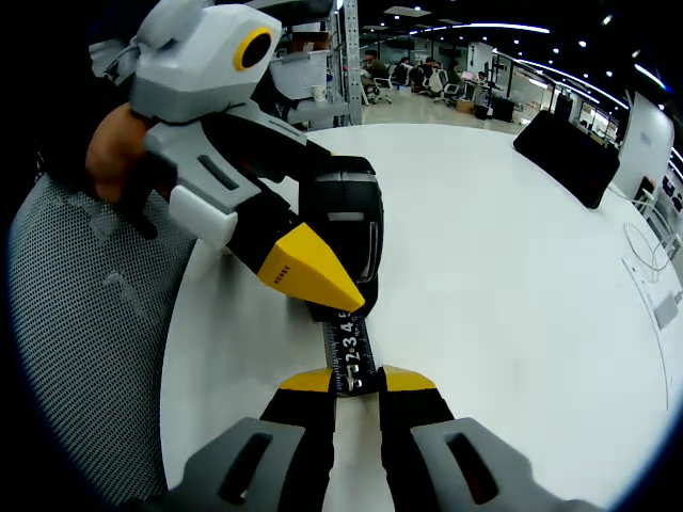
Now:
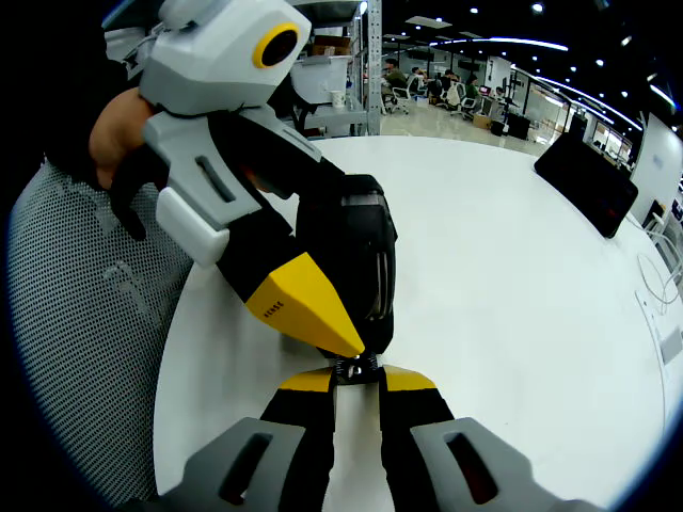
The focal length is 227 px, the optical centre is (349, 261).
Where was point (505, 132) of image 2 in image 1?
[489, 116]
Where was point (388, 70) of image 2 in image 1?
[369, 62]
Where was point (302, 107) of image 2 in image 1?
[284, 103]
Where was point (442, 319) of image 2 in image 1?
[423, 283]
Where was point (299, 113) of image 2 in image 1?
[281, 110]
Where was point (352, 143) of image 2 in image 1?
[336, 133]
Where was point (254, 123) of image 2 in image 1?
[241, 118]
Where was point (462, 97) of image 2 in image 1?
[445, 83]
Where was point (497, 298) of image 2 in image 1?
[476, 263]
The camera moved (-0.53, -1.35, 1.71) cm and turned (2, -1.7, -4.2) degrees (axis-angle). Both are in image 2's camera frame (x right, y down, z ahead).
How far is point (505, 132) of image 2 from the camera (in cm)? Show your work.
Same point in image 1: (489, 116)
Lens distortion: too large to triangulate
Depth by eye ≈ 305.3 cm
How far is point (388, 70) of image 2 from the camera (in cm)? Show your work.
Same point in image 1: (369, 62)
Lens distortion: too large to triangulate
Depth by eye ≈ 318.6 cm
